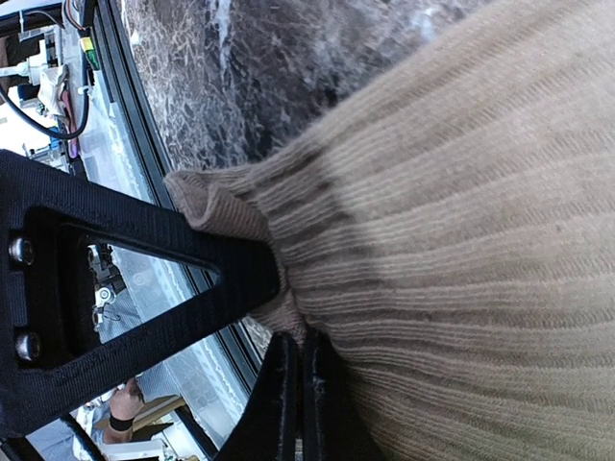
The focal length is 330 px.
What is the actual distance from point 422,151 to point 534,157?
0.018 meters

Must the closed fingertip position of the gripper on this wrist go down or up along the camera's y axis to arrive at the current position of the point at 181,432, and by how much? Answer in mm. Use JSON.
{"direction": "down", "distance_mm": 520}

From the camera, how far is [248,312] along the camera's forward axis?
0.257ft

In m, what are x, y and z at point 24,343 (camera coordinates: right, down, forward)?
(-0.059, 0.024, 0.051)

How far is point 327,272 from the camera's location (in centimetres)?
7.5

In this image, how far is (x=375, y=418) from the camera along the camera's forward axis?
80 millimetres

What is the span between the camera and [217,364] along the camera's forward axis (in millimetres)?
189

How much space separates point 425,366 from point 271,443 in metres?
0.037

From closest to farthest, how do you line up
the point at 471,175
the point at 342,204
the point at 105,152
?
the point at 471,175, the point at 342,204, the point at 105,152

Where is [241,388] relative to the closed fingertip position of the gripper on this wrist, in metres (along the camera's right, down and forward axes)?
(-0.036, 0.066, 0.104)

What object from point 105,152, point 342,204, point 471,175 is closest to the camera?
point 471,175

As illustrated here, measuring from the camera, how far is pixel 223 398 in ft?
0.742

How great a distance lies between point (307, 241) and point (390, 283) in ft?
0.073

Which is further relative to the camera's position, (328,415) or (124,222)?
(124,222)

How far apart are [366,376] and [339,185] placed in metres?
0.048

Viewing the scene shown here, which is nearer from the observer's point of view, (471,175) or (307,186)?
(471,175)

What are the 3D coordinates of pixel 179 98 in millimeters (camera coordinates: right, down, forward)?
(-44, -50, 111)

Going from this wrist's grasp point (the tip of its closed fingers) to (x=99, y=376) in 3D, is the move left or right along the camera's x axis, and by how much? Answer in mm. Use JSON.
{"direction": "left", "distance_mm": 44}

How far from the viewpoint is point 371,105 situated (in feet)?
0.173

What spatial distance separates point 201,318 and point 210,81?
0.068 metres

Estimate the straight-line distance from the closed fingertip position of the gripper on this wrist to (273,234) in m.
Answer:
0.030

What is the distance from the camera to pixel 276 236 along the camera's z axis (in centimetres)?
8.3

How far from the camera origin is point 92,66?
0.231 meters

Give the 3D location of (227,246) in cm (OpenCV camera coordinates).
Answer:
(-1.7, 0.4, 7.9)

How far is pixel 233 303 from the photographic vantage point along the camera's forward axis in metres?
0.076

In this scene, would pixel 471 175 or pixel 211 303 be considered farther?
pixel 211 303
